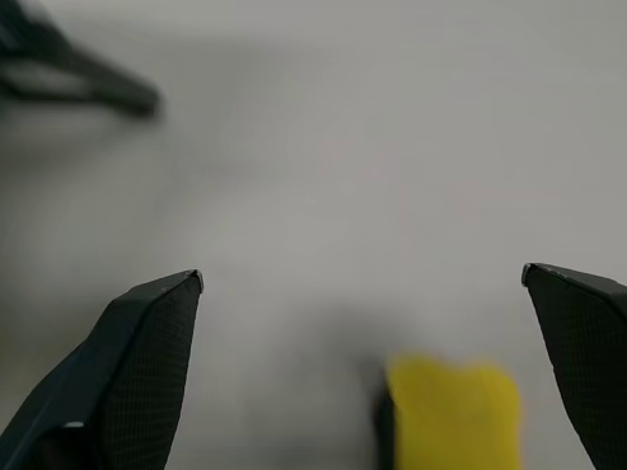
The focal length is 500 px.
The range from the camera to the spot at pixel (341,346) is 15.7cm.
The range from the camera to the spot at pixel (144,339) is 7.1cm.
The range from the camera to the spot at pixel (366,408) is 14.8cm.
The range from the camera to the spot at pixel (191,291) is 9.8cm.
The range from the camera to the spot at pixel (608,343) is 7.6cm.
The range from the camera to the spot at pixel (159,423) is 7.7cm.
